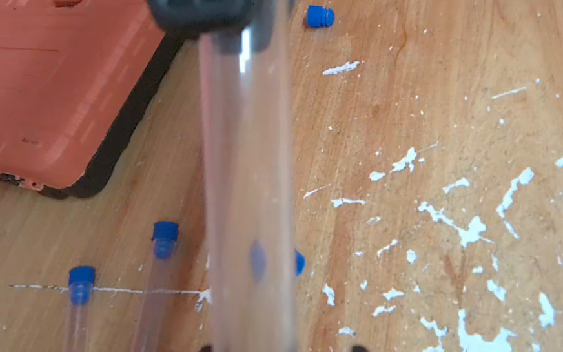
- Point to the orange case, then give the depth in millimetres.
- (x=28, y=84), 364 millimetres
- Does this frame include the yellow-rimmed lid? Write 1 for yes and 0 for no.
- 0
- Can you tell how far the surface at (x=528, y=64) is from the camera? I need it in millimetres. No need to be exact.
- About 266 millimetres.
